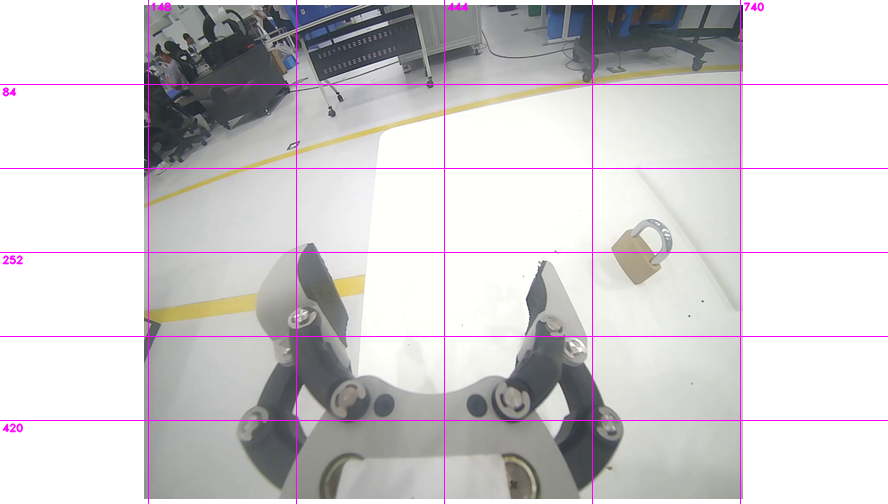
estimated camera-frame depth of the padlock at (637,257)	202 mm
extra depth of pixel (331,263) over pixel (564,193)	901 mm
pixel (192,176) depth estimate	2243 mm
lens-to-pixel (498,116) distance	404 mm
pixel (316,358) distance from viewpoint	68 mm
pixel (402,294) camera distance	258 mm
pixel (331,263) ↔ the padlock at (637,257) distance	1237 mm
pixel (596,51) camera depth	1714 mm
